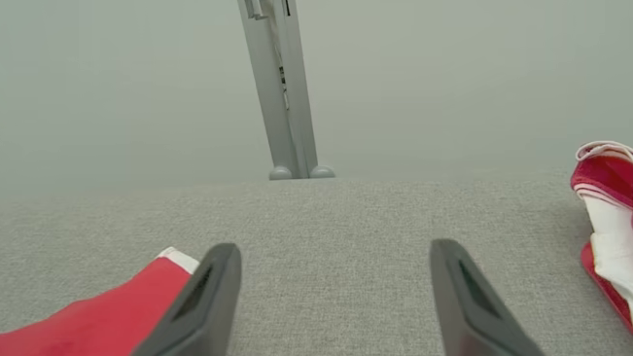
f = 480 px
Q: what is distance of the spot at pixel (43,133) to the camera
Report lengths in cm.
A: It's 82.4 cm away.
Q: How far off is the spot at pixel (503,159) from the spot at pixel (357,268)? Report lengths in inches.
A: approx 18.6 in
